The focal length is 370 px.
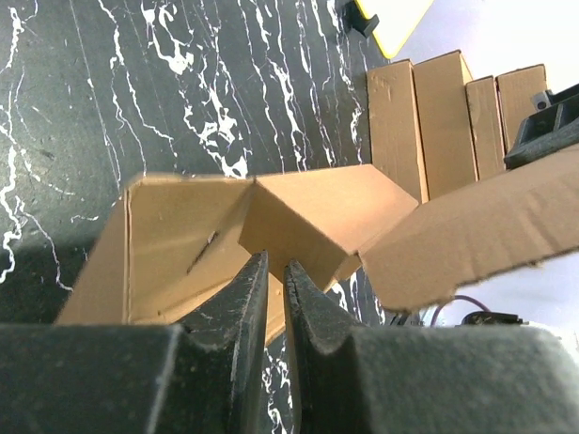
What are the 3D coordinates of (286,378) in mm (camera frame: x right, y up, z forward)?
(-3, -127, 290)

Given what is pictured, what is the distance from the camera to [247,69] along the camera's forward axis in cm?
29.3

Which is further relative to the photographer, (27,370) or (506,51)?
(506,51)

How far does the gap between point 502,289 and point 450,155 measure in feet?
1.204

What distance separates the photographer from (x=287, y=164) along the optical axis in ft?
1.076

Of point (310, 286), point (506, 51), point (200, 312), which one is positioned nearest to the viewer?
point (200, 312)

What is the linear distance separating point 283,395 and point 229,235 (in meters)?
0.168

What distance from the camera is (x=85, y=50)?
0.179 meters

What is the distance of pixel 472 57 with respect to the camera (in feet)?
2.118

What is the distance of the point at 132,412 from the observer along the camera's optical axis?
2.9cm

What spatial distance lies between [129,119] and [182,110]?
0.137 feet

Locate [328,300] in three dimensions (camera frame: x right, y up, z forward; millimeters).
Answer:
(10, -22, 96)

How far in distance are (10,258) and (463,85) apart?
50.8 centimetres

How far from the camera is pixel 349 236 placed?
15.1 cm

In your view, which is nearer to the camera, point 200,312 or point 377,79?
point 200,312

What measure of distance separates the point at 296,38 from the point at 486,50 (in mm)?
435

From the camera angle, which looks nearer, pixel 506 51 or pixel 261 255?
pixel 261 255

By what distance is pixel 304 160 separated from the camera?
13.96 inches

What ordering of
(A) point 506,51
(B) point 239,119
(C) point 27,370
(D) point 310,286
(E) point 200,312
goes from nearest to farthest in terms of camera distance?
(C) point 27,370 → (E) point 200,312 → (D) point 310,286 → (B) point 239,119 → (A) point 506,51

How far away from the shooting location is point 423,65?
19.88 inches

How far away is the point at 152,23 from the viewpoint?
217mm

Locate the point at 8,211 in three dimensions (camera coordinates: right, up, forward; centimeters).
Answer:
(-11.3, 0.2, 14.4)

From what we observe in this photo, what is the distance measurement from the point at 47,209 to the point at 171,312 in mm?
79
